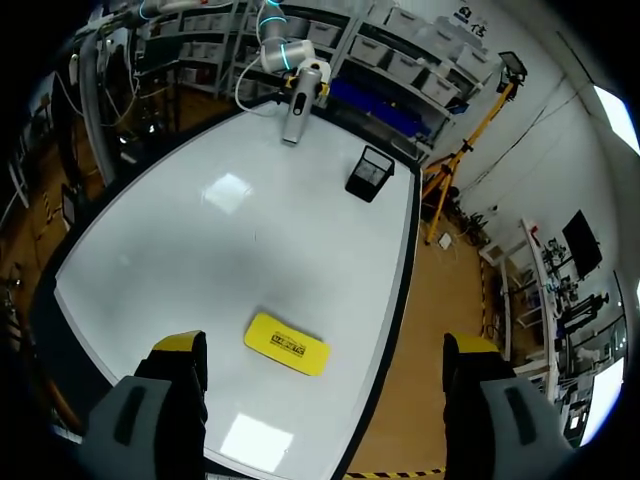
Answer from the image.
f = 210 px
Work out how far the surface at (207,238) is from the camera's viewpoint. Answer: 12.0 inches
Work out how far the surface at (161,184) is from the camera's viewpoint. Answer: 12.5 inches
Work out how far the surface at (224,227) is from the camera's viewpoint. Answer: 12.9 inches
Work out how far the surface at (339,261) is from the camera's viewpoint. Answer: 14.6 inches
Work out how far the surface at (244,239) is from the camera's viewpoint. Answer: 13.0 inches
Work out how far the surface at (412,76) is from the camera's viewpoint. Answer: 46.8 inches
